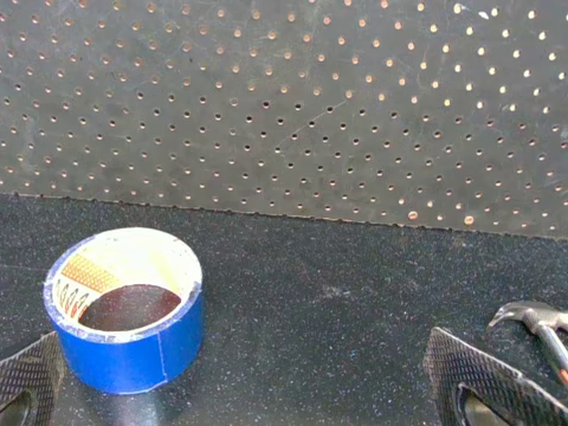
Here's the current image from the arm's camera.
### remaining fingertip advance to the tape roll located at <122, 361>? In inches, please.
2.3 inches

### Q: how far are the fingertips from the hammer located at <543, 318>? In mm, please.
260 millimetres

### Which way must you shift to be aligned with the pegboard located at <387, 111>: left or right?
Right

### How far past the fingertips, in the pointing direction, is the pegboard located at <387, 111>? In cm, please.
24.1 centimetres

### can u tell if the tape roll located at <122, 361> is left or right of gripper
Left

